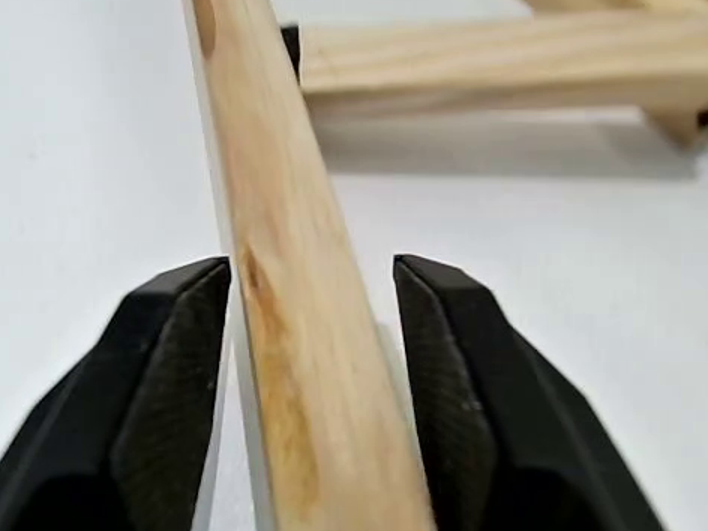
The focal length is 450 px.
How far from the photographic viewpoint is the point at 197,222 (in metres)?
0.129

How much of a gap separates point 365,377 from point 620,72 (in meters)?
0.120

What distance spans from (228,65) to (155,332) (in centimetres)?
8.8

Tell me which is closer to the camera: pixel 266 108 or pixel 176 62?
pixel 266 108

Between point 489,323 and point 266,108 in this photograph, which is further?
point 266,108

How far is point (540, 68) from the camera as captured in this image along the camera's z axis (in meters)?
0.135

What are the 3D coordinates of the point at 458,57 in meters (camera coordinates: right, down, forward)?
(0.031, -0.062, 0.137)

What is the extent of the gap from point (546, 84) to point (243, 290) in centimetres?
10.6

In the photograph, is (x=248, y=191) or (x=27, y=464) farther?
(x=248, y=191)

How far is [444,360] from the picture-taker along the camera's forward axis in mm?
71

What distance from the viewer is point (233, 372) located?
4.10 inches

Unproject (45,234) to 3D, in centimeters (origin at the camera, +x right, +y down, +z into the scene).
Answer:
(-8.3, -0.8, 12.0)

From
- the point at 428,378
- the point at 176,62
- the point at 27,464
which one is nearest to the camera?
the point at 27,464

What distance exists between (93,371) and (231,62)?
9.7 cm

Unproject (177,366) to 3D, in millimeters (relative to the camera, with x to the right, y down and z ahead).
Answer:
(-28, 16, 72)

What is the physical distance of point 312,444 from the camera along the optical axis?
0.072 m

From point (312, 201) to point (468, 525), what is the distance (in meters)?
0.068

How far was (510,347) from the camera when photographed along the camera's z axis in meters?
0.068

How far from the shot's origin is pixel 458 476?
0.216 ft

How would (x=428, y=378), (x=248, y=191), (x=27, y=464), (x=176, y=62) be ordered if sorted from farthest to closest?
(x=176, y=62) > (x=248, y=191) > (x=428, y=378) > (x=27, y=464)

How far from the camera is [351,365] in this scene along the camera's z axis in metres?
0.080

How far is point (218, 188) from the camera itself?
0.137m

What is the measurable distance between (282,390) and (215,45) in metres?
0.105
